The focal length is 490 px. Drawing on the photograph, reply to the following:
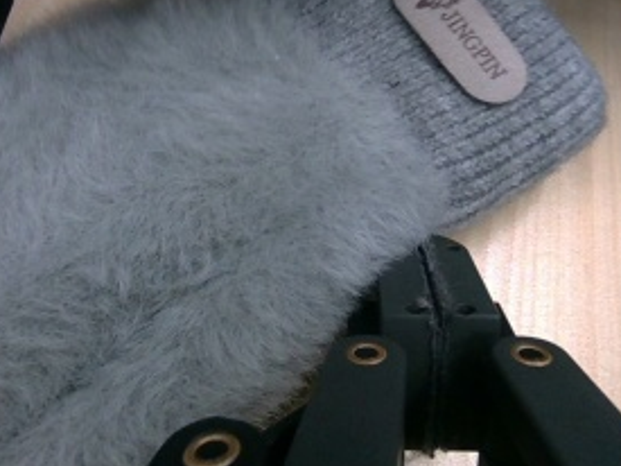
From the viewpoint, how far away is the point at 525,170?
0.12 m

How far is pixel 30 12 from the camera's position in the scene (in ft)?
0.49

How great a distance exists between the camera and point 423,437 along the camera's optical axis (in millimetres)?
78

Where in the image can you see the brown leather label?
(457, 35)

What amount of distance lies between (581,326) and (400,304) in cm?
6.5

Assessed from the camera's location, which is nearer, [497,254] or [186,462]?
[186,462]

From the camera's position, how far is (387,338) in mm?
72

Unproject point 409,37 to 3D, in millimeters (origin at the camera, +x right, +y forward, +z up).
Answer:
(28, 135, 54)

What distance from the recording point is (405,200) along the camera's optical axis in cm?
9.7

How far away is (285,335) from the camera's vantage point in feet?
0.27

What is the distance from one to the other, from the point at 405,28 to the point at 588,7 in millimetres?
92

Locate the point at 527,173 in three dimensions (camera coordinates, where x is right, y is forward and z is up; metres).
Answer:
(0.058, 0.124, 0.016)

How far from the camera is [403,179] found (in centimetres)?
9.8

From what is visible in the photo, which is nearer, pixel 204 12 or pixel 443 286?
pixel 443 286

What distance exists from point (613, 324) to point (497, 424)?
68 millimetres

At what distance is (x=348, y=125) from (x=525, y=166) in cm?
5.2

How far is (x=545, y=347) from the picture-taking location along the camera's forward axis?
0.07m

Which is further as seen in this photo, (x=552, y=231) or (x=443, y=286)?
(x=552, y=231)
